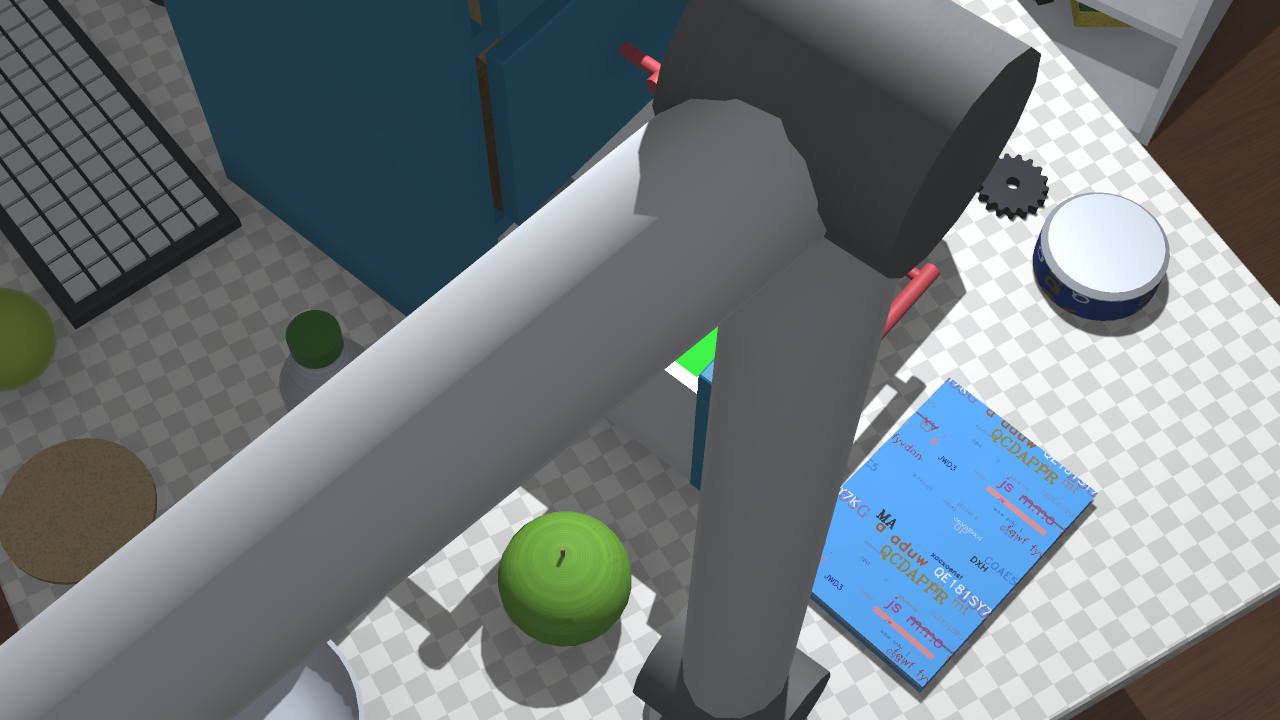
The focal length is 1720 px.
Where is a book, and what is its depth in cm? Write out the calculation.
Position in the image: (941, 531)
Edges: (864, 464), (1008, 594)
Size in the image = sqrt((1008 - 864)^2 + (594 - 464)^2) = 194 px
True size ≈ 11.9 cm
Depth = focal length * true size / size in the image = 1720 * 11.9 / 194 = 105.5 cm
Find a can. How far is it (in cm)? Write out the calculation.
Position in the image: (1100, 256)
Edges: (1042, 227), (1158, 285)
Size in the image = sqrt((1158 - 1042)^2 + (285 - 227)^2) = 130 px
True size ≈ 8.4 cm
Depth = focal length * true size / size in the image = 1720 * 8.4 / 130 = 111.1 cm
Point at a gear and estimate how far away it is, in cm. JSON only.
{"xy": [1019, 196], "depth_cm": 118.2}
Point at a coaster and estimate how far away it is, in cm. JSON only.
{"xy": [75, 508], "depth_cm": 107.2}
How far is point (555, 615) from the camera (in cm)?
98.2
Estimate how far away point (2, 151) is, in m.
1.19
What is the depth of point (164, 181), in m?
1.17
